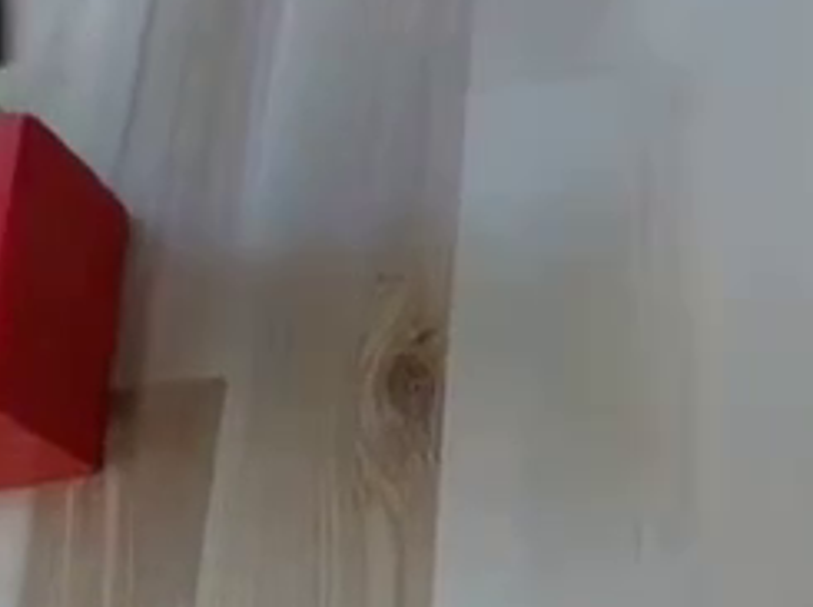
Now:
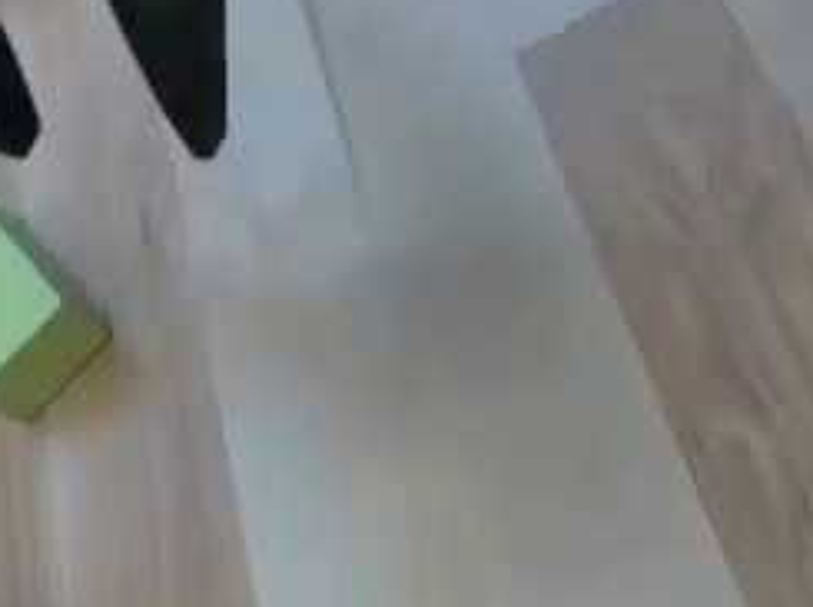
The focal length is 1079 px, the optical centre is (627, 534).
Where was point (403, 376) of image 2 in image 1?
[675, 107]
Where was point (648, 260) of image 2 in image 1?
out of view
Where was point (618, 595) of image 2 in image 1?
out of view
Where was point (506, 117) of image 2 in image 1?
out of view
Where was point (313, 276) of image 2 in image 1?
out of view
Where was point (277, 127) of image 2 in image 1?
out of view
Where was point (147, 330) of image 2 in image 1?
out of view
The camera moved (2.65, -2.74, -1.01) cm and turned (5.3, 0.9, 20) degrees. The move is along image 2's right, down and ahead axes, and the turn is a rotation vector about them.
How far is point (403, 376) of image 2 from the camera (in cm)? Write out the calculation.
In image 1: (675, 107)
Lens distortion: small
With the camera's turn undone = (675, 107) rotated by (-5.3, -0.9, -20) degrees = (530, 228)
Shift in y = 228 - 376 = -148 px
Pixels from centre = 228 - 534 = -306 px
Depth = (focal length * move down - pixels from centre * move ahead) / shift = (1079 * (-2.74) - (-306) * (-1.01)) / (-148) = (-2956.46 - 309.06) / (-148) = -3265.52 / (-148) = 22.1 cm
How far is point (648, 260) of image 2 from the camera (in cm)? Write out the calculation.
In image 1: out of view, so can't triangulate
Estimated depth ≈ 20.9 cm
